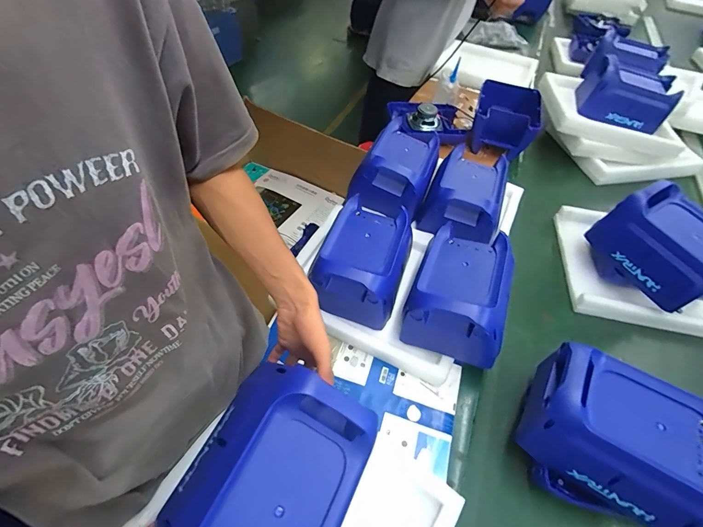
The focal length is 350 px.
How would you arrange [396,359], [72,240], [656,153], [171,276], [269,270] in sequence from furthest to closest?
[656,153] → [396,359] → [269,270] → [171,276] → [72,240]

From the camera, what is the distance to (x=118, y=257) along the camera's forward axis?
283 millimetres

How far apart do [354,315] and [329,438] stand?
0.274m

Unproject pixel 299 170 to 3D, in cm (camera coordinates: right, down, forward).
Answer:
(-19.9, -35.6, 132.8)

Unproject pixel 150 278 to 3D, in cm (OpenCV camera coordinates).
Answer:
(-18.6, 1.4, 32.1)

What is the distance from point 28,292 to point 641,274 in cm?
91.4

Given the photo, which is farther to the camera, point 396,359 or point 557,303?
point 557,303

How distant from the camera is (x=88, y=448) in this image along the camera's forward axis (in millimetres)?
350

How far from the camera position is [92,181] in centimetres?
23.8

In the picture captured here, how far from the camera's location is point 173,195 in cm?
33.7

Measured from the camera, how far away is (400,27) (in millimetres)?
1266

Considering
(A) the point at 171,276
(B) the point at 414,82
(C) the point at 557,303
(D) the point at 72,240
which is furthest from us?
(B) the point at 414,82

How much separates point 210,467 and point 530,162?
121.0 centimetres

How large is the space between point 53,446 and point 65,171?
0.278 meters

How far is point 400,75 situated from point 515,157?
576 millimetres

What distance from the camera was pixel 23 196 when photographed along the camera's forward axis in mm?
203

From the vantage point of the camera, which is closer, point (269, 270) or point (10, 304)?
point (10, 304)

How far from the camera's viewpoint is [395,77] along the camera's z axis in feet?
4.352

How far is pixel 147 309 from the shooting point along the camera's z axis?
1.102 ft

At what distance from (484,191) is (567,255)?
0.854 ft

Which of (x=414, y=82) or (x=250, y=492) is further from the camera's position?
(x=414, y=82)

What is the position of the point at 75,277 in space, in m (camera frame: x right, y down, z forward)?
(-0.206, 0.011, 0.258)

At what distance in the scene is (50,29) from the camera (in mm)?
183
